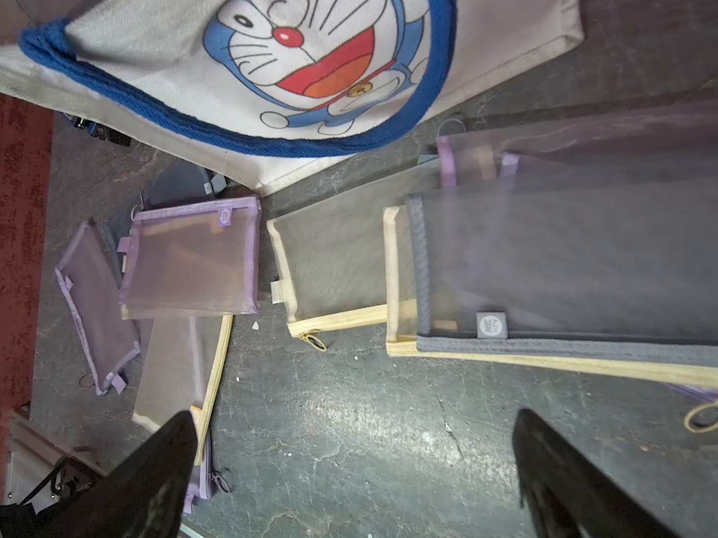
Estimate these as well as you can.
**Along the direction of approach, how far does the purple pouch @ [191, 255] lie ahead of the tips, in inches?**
11.4 in

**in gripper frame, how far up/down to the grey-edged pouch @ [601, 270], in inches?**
down: 1.4 in

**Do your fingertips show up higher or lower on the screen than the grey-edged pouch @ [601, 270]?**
lower

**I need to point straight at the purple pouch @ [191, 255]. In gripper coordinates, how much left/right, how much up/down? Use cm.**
left: 19.1 cm, down: 10.3 cm

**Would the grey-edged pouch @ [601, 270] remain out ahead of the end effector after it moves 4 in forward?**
yep

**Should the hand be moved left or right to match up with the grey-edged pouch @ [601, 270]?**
right

